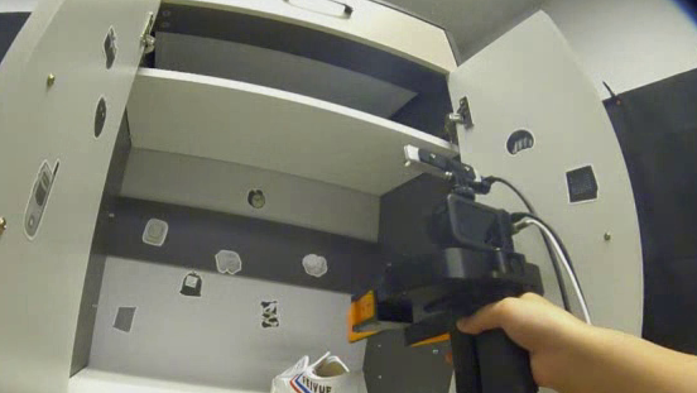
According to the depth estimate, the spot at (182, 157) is 688 mm from the camera.
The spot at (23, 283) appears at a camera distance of 167 mm.
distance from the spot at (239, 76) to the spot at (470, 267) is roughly 631 mm
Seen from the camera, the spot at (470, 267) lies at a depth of 243 mm.
